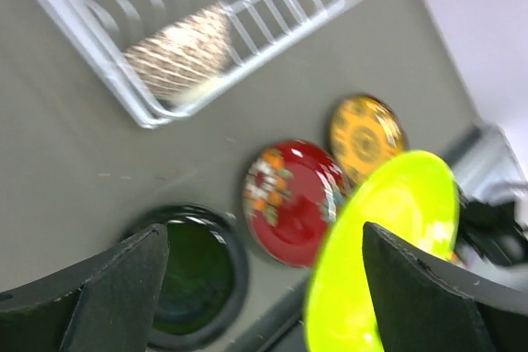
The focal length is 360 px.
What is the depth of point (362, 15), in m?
0.577
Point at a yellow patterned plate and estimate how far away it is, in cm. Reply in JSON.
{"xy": [367, 136], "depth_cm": 53.9}
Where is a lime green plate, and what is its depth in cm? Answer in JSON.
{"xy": [410, 196], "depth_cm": 23.5}
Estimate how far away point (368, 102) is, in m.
0.543
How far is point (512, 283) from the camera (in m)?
0.654
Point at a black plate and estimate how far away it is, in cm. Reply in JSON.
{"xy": [202, 297], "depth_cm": 37.8}
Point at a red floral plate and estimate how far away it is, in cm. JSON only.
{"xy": [296, 187], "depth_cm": 45.8}
